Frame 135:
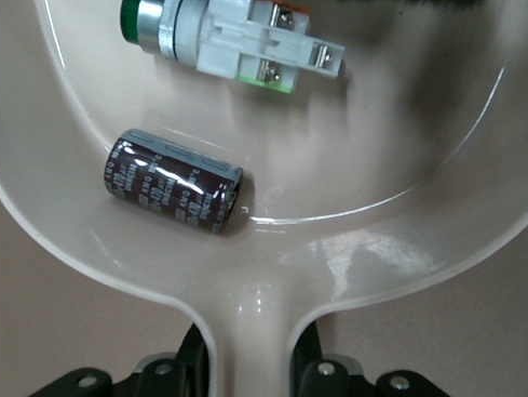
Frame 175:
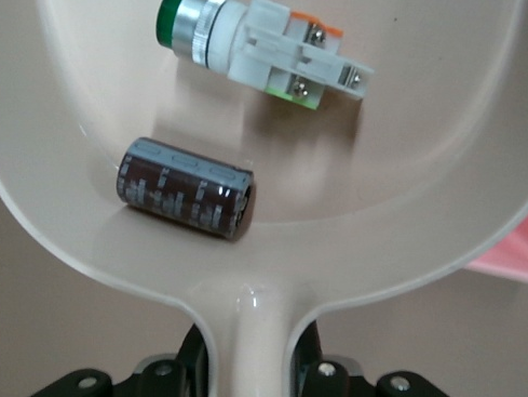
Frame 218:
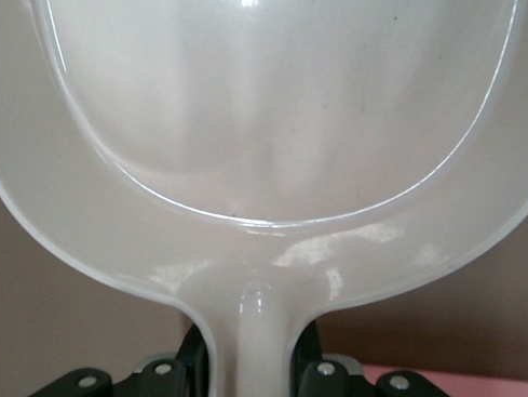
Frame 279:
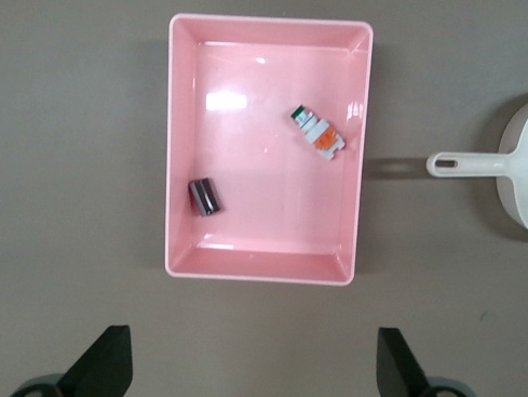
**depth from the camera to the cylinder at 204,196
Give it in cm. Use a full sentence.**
In this image, the depth of the cylinder at 204,196 is roughly 59.5 cm.

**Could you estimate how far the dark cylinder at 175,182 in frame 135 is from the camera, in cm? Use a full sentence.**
The distance between the lens and the dark cylinder at 175,182 in frame 135 is 18.5 cm.

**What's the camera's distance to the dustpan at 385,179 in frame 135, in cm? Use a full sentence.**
Seen from the camera, the dustpan at 385,179 in frame 135 lies at a depth of 19.5 cm.

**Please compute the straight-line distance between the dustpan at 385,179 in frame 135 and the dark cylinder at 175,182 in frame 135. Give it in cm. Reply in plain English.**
Straight-line distance, the dustpan at 385,179 in frame 135 to the dark cylinder at 175,182 in frame 135: 9.7 cm.

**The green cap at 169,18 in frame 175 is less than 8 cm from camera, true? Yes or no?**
No

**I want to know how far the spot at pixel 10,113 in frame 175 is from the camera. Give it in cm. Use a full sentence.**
The spot at pixel 10,113 in frame 175 is at a depth of 18.2 cm.

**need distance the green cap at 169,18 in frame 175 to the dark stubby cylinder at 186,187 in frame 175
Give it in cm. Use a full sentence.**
The distance of the green cap at 169,18 in frame 175 from the dark stubby cylinder at 186,187 in frame 175 is about 7.6 cm.

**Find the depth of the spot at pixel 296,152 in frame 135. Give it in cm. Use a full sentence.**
The spot at pixel 296,152 in frame 135 sits 19.9 cm from the camera.

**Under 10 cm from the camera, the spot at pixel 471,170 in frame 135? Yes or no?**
No

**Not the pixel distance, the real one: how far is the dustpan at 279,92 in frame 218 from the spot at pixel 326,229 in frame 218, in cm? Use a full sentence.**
The actual distance between the dustpan at 279,92 in frame 218 and the spot at pixel 326,229 in frame 218 is close to 6.6 cm.

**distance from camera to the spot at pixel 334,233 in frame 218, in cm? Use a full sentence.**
The distance between the lens and the spot at pixel 334,233 in frame 218 is 17.9 cm.

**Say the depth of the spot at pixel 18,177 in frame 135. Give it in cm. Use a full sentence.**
Measured from the camera, the spot at pixel 18,177 in frame 135 is 16.5 cm away.

